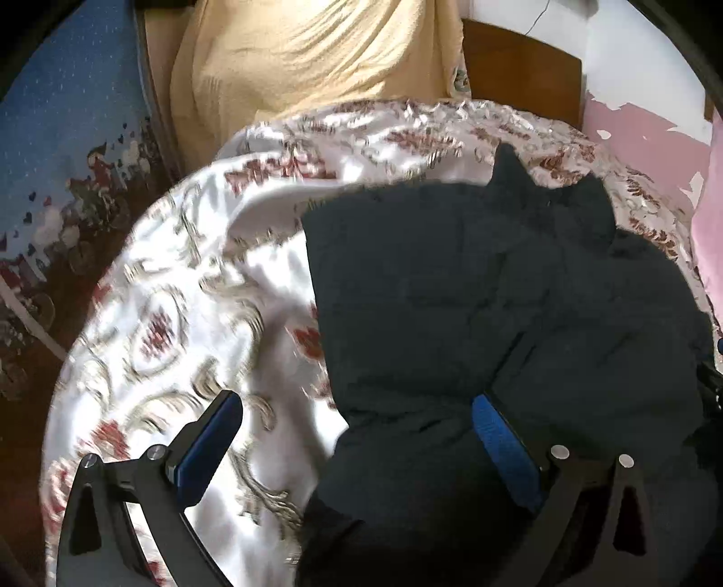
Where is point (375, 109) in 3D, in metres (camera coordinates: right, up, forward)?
(0.048, 0.546, 0.594)

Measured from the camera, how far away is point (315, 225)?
20.0 centimetres

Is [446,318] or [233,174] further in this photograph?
[233,174]

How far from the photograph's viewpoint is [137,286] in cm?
19.9

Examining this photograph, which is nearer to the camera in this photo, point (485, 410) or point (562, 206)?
point (485, 410)

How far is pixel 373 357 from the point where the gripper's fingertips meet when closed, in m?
0.024

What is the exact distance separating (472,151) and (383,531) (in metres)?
0.495

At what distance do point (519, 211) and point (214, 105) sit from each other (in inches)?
39.13

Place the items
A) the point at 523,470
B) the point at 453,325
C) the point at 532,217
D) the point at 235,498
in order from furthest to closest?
the point at 532,217
the point at 453,325
the point at 235,498
the point at 523,470

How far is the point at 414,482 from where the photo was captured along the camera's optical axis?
110 millimetres

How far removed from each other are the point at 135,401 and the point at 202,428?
0.406 ft

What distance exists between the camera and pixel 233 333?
0.573 feet

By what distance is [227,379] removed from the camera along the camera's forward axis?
0.158 m

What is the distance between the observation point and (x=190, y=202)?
0.277 m

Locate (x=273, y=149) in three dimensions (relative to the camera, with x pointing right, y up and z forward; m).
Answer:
(-0.127, 0.248, 0.352)

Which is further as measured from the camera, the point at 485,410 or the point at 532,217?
the point at 532,217

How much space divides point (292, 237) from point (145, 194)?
775 millimetres

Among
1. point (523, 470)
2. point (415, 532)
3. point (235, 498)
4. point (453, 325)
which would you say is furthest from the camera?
point (453, 325)

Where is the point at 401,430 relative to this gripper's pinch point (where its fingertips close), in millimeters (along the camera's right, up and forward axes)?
(23, -24, 3)

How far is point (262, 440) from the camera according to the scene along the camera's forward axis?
138 millimetres

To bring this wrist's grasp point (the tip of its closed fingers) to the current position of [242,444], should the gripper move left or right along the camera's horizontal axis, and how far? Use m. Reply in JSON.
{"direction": "left", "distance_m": 0.063}

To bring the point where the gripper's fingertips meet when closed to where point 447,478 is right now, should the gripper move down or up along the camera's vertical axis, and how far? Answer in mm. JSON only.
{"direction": "down", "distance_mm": 41}

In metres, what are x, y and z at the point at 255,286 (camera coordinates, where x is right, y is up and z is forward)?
(-0.080, 0.022, 0.208)

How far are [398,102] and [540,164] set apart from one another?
20.54 inches

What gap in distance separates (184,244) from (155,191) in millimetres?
732

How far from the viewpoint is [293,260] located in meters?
0.248

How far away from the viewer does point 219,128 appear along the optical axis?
0.726m
